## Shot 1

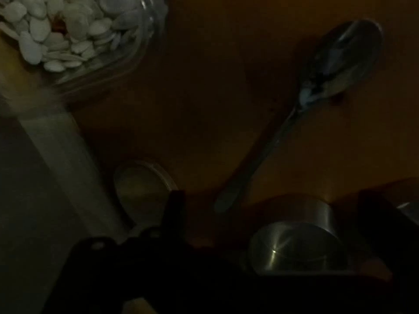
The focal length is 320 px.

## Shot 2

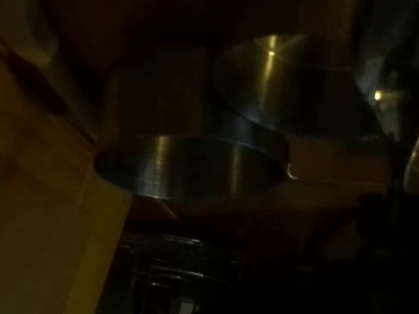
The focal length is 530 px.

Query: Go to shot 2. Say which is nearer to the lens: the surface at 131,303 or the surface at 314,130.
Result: surface at 314,130
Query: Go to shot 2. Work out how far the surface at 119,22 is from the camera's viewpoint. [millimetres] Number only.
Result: 218
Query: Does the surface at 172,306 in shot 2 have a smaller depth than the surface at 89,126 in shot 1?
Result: No
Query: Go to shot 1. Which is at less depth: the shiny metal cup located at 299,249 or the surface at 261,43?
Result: surface at 261,43
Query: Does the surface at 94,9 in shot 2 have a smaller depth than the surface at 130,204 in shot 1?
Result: Yes
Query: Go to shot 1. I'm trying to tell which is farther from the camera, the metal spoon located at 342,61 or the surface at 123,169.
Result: surface at 123,169
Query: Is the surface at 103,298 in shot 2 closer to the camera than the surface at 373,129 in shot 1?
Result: No
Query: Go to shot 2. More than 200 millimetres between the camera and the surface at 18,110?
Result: Yes
